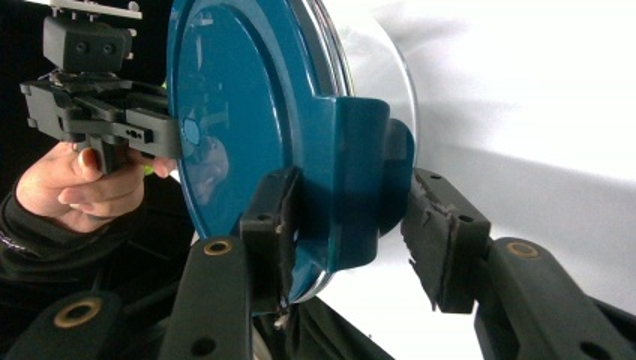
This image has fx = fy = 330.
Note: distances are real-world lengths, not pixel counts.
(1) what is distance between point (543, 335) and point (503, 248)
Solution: Around 24 millimetres.
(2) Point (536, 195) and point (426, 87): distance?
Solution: Around 79 millimetres.
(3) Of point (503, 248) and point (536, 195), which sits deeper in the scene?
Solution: Point (536, 195).
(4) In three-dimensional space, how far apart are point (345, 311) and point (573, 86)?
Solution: Around 154 millimetres.
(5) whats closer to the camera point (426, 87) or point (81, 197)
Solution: Point (426, 87).
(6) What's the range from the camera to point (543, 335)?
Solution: Around 48 millimetres.
